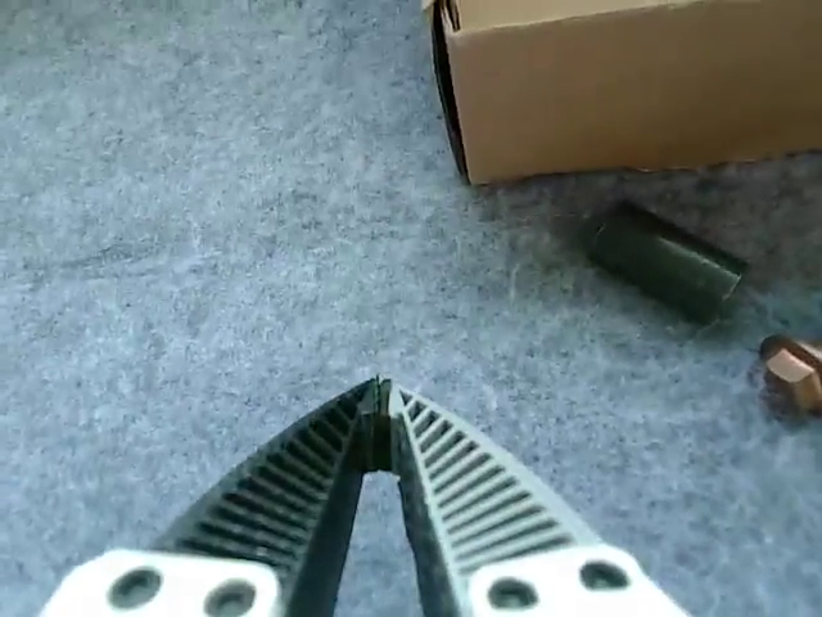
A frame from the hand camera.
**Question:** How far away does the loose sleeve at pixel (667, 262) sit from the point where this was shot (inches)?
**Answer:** around 5.6 inches

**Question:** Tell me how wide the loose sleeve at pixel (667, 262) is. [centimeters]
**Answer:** around 1.8 centimeters

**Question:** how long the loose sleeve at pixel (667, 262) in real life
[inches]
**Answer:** around 1.6 inches

